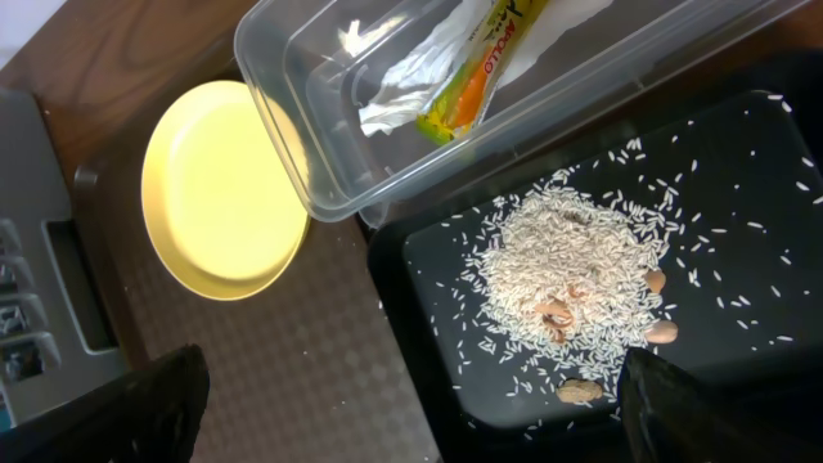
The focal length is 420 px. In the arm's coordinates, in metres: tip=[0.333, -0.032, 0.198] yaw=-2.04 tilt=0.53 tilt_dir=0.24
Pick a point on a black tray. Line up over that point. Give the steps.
Black tray: pixel (743, 126)
Going straight down, the gripper lands at: (516, 271)
Gap right in the picture ≈ 0.126 m
Gap up in the picture ≈ 0.088 m
Picture right, in the arm's axes = (cos(yaw), sin(yaw)) = (cos(-2.04), sin(-2.04)) = (-0.452, -0.892)
Picture up, in the arm's axes = (-sin(yaw), cos(yaw)) = (0.892, -0.452)
Move = gap right × picture right + gap up × picture up = 0.126 × (-0.452, -0.892) + 0.088 × (0.892, -0.452) = (0.022, -0.152) m
Goal = tip + move = (0.333, -0.032) + (0.022, -0.152) = (0.355, -0.184) m
Length of the move = √(0.022² + (-0.152)²) = 0.154 m
Lined up to begin with (within 0.02 m)? 0.154 ≥ 0.02, so no
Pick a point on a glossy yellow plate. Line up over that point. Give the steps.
Glossy yellow plate: pixel (224, 212)
Going straight down, the gripper lands at: (516, 271)
Gap right in the picture ≈ -0.255 m
Gap up in the picture ≈ 0.040 m
Picture right, in the arm's axes = (cos(yaw), sin(yaw)) = (cos(-2.04), sin(-2.04)) = (-0.452, -0.892)
Picture up, in the arm's axes = (-sin(yaw), cos(yaw)) = (0.892, -0.452)
Move = gap right × picture right + gap up × picture up = -0.255 × (-0.452, -0.892) + 0.040 × (0.892, -0.452) = (0.151, 0.209) m
Goal = tip + move = (0.333, -0.032) + (0.151, 0.209) = (0.484, 0.177) m
Length of the move = √(0.151² + 0.209²) = 0.258 m
Lined up to begin with (within 0.02 m)? 0.258 ≥ 0.02, so no
